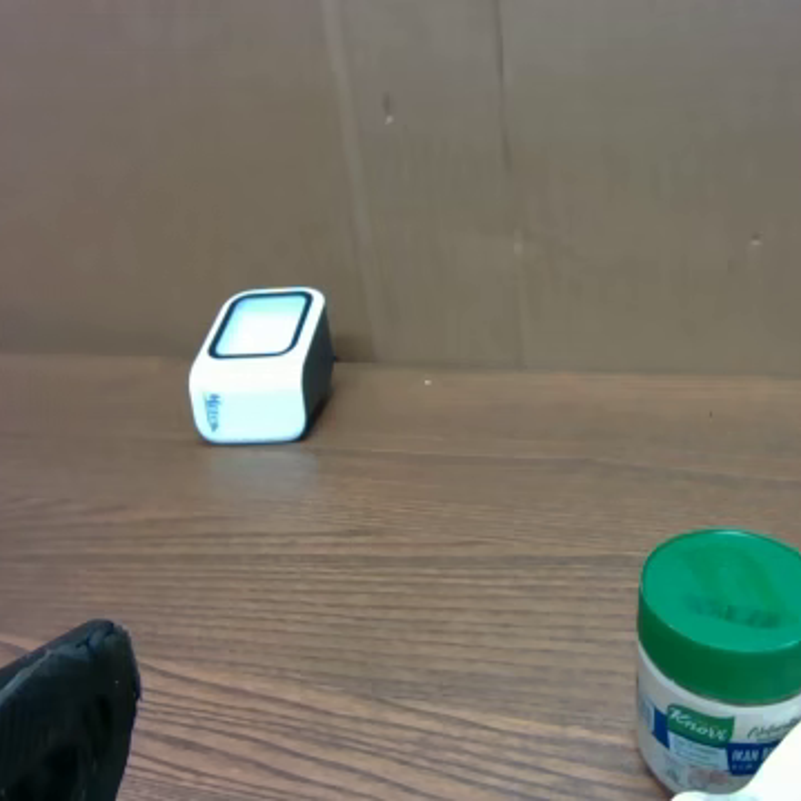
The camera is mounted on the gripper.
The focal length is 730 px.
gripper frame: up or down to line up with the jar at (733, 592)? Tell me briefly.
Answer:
You'd move down.
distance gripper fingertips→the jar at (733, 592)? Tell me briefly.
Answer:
roughly 17.6 cm
